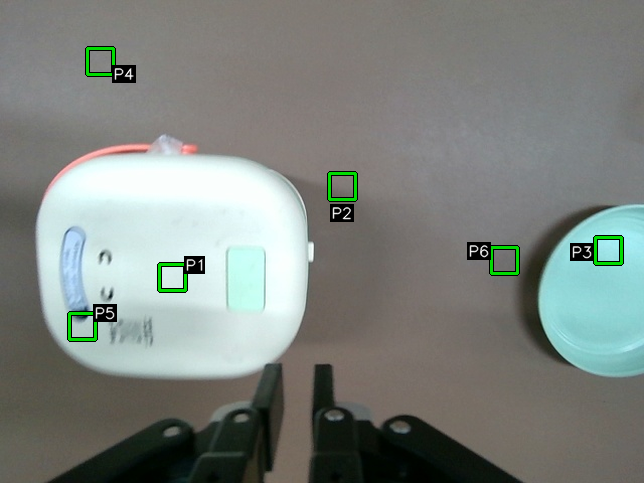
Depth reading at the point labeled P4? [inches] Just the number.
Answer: 16.2
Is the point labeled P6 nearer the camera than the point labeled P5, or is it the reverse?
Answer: point labeled P5
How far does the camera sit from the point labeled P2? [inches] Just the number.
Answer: 17.1
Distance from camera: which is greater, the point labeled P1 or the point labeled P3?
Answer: point labeled P3
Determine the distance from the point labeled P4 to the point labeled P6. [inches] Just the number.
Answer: 19.7
